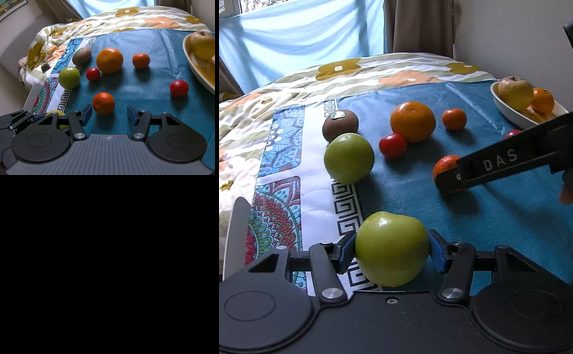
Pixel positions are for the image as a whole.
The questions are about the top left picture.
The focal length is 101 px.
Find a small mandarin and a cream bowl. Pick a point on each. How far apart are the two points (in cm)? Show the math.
Small mandarin: pixel (103, 103), depth ≈ 15.7 cm
Cream bowl: pixel (192, 70), depth ≈ 14.2 cm
Gap in the image plane ≈ 17.9 cm
Depth gap = 15.7 - 14.2 = 1.5 cm
Total distance = sqrt(gap in the image plane^2 + depth gap^2) = sqrt(17.9^2 + 1.5^2) = 18.0 cm
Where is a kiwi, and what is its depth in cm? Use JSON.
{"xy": [81, 55], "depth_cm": 24.9}
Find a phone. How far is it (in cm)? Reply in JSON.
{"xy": [45, 68], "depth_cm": 74.4}
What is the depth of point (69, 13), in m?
1.273
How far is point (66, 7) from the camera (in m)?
1.149
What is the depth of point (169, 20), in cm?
60.7
